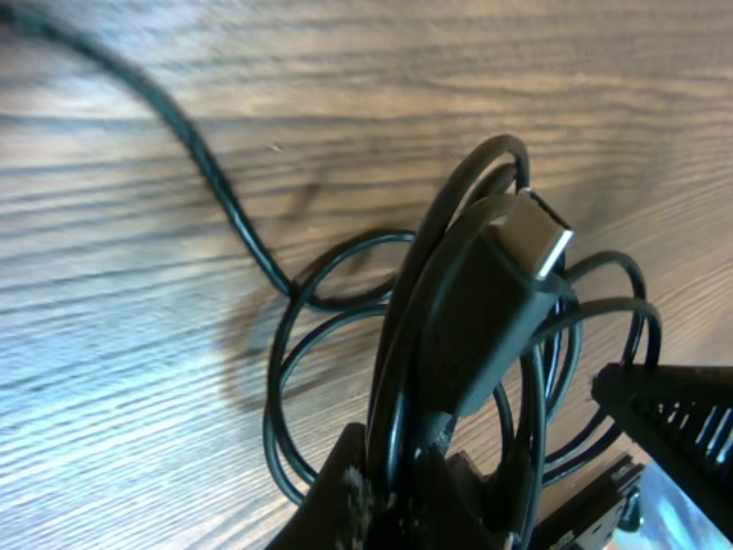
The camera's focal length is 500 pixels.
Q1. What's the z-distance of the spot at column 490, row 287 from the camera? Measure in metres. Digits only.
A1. 0.080

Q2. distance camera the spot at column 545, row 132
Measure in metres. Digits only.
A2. 0.218

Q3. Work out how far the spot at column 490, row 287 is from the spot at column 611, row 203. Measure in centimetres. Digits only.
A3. 23.0

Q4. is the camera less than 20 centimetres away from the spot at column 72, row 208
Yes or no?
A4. Yes

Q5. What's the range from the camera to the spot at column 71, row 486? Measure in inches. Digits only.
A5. 6.3

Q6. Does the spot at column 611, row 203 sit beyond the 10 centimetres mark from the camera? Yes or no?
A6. Yes

